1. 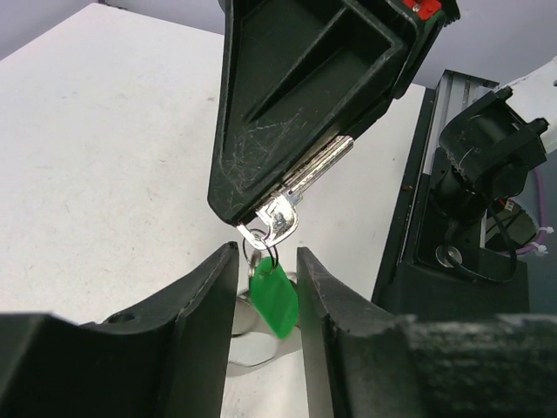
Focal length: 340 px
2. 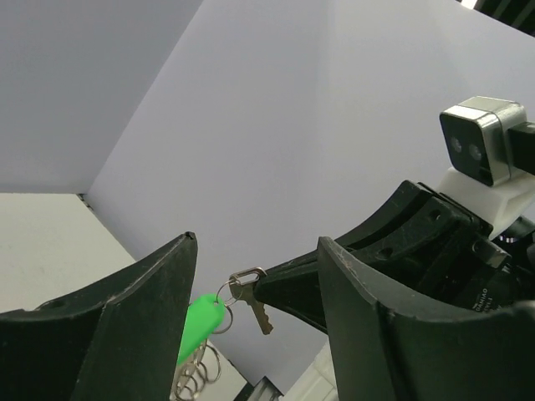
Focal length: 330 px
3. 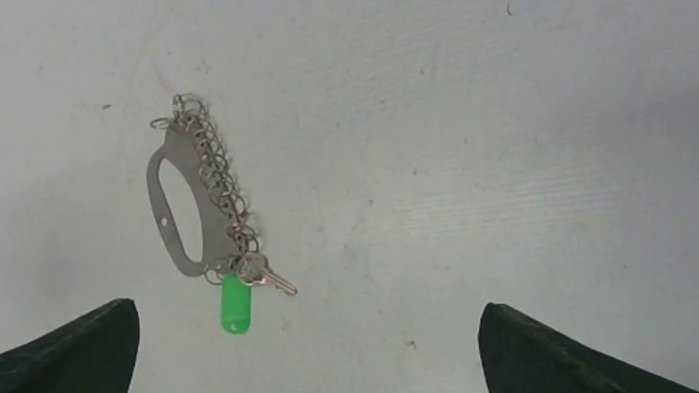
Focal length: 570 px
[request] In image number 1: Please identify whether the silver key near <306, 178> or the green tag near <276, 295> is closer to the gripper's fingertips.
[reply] The green tag
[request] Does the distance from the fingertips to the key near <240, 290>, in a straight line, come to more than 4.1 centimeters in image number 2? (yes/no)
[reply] Yes
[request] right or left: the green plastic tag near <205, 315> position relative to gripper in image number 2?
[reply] Left
